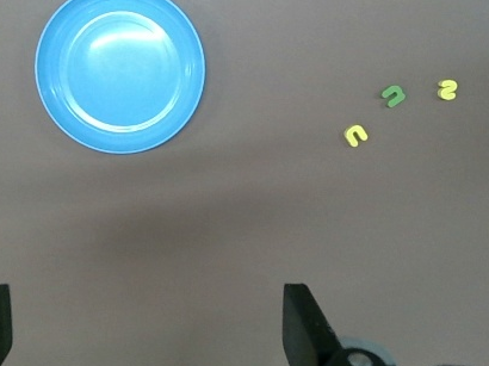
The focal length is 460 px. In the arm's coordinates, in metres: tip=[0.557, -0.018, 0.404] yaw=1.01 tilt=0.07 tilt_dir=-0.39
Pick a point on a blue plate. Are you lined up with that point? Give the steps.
Blue plate: at (119, 51)
Spot straight below the gripper: (165, 120)
Gap right in the picture ~ -0.053 m
Gap up in the picture ~ 0.082 m
Picture right, in the arm's axes = (cos(yaw), sin(yaw)) = (cos(1.01), sin(1.01)) = (0.532, 0.847)
Picture up, in the arm's axes = (-sin(yaw), cos(yaw)) = (-0.847, 0.532)
Move = gap right * picture right + gap up * picture up = -0.053 * (0.532, 0.847) + 0.082 * (-0.847, 0.532) = (-0.098, -0.001) m
Goal = tip + move = (0.557, -0.018) + (-0.098, -0.001) = (0.459, -0.019) m
Distance to move = sqrt((-0.098)**2 + (-0.001)**2) = 0.098 m
Lined up (within 0.02 m)? 0.098 >= 0.02, so no
